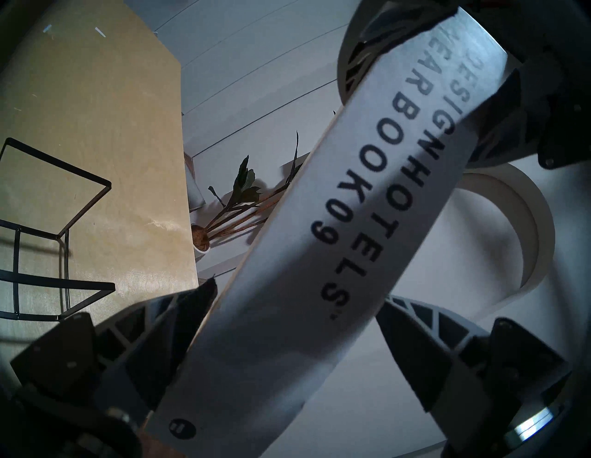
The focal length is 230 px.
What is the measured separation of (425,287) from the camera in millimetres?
1200

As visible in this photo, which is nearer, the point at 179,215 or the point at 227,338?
the point at 227,338

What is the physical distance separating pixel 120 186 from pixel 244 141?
1.81 meters

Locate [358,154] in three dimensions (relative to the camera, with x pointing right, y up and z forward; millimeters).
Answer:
(21, 24, 70)

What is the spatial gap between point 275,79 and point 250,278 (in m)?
2.27

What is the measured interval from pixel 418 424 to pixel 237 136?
2445mm

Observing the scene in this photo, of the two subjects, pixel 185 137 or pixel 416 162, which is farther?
pixel 185 137

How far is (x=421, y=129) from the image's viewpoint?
72mm

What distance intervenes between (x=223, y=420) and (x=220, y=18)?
2340 mm

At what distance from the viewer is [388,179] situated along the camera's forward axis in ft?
0.24

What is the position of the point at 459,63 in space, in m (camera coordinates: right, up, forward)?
(0.065, 0.065, 0.070)

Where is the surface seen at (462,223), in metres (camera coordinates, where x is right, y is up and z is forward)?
(1.007, 0.040, 1.229)

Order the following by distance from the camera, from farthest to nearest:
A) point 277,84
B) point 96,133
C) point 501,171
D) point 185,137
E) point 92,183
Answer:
point 185,137 → point 277,84 → point 501,171 → point 96,133 → point 92,183

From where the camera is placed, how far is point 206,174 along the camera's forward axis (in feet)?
6.79

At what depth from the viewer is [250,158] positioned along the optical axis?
6.366 feet

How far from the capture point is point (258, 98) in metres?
1.88

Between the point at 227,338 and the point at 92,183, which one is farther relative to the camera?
the point at 92,183

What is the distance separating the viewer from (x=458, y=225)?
1234mm

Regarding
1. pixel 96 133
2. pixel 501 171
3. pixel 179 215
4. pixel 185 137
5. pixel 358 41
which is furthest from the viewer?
pixel 185 137

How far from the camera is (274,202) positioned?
4.380ft

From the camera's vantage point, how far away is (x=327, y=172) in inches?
2.74

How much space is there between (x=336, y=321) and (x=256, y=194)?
43.33 inches

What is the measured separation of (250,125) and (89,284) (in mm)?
2201
